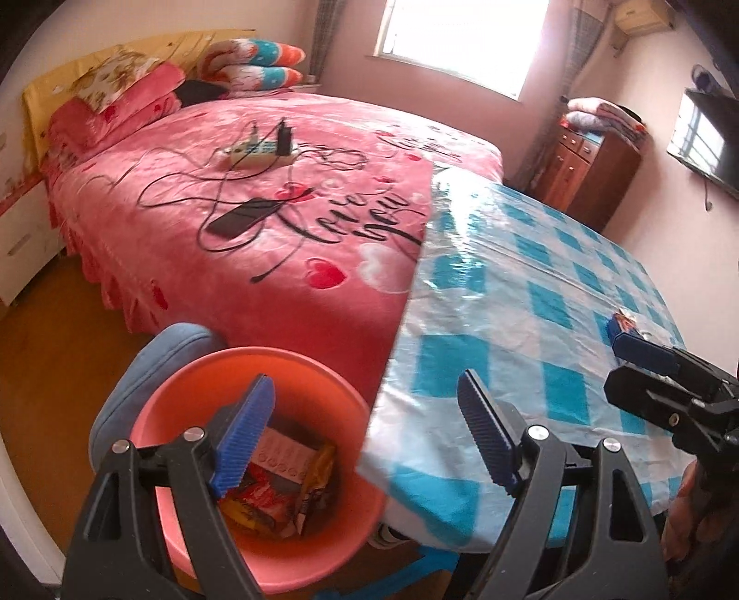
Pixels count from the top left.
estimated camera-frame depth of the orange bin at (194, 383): 0.219 m.
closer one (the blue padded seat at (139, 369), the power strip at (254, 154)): The blue padded seat.
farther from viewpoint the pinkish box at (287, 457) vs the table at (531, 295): The pinkish box.
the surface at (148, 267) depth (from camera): 0.381 m.
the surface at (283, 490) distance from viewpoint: 0.287 m.
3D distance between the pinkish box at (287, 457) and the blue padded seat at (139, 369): 0.207 m.
